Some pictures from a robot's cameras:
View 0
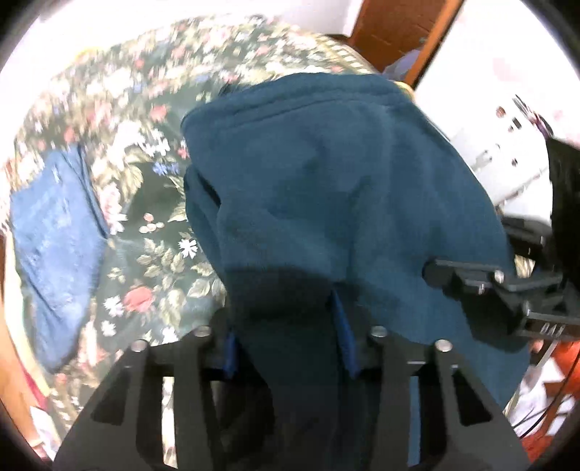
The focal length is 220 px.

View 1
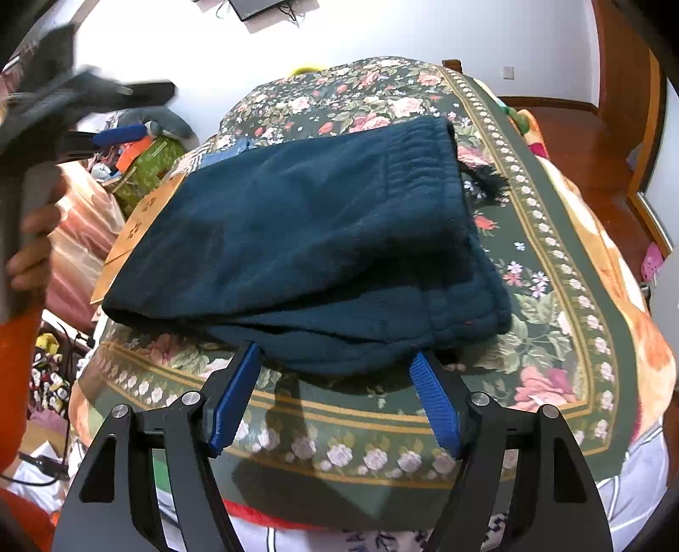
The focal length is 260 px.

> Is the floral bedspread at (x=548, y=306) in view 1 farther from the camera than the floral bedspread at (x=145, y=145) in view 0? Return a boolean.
False
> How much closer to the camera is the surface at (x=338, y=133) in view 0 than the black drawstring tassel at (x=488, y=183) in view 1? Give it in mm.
95
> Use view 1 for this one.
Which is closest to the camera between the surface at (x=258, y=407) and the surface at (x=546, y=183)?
surface at (x=258, y=407)
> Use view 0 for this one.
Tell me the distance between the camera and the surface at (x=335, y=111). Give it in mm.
135
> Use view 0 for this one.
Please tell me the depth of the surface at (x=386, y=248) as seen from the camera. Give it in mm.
122
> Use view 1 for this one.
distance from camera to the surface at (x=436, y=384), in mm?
81
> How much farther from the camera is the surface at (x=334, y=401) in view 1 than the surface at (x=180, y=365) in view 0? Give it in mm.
71
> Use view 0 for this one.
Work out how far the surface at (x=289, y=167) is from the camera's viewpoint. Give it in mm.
120
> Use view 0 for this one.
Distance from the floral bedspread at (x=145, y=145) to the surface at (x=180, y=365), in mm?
195
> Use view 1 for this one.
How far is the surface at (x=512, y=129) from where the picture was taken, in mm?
260
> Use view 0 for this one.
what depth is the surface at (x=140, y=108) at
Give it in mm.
176
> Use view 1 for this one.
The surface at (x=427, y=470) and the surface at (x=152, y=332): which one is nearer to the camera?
surface at (x=427, y=470)
